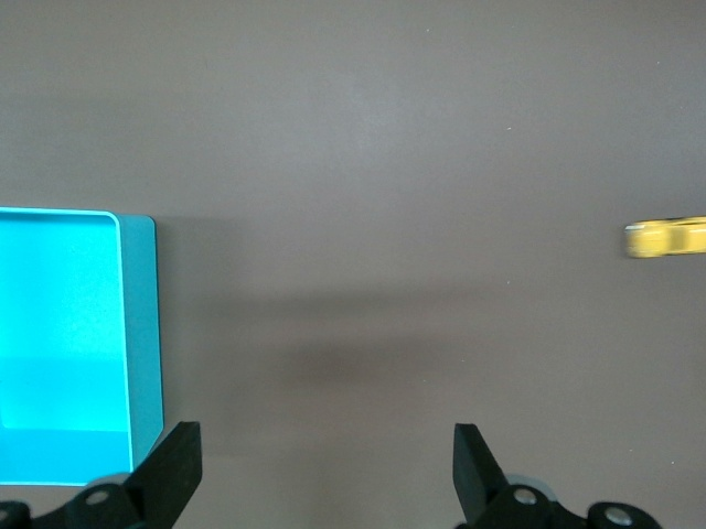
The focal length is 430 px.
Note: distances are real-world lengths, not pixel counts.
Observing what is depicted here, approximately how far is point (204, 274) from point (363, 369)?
247 millimetres

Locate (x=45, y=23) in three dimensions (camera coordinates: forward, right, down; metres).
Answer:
(0.506, -0.370, -0.293)

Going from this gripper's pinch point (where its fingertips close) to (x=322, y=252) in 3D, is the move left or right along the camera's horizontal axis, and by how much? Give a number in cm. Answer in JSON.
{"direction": "left", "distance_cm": 3.3}

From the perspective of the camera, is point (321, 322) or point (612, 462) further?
point (612, 462)

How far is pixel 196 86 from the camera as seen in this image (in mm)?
519

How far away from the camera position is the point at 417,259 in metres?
0.557

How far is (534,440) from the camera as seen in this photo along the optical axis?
1.978ft

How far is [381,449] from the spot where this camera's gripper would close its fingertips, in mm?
483

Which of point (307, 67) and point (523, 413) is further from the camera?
point (523, 413)

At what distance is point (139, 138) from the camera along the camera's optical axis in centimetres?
52.9

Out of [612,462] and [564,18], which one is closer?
[564,18]

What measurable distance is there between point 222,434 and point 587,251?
1.824 ft

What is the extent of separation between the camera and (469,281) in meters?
0.563

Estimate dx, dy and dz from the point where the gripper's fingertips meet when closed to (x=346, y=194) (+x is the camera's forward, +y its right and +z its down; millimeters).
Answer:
(378, -2, -157)

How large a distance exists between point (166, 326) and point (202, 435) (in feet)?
0.542

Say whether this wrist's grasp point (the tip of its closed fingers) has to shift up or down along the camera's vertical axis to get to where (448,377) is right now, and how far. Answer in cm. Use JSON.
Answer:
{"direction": "down", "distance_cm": 8.6}

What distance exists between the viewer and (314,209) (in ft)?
1.790

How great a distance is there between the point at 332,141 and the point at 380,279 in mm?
185

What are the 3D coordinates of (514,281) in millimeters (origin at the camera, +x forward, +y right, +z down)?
(563, 209, 16)

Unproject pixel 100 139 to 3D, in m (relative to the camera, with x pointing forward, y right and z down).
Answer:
(0.529, -0.319, -0.162)

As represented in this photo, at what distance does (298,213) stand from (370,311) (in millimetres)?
159

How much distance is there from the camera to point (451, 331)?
574 mm

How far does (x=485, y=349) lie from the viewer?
22.81 inches

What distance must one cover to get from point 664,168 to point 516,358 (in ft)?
1.010

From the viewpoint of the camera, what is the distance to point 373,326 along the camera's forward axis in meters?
0.573
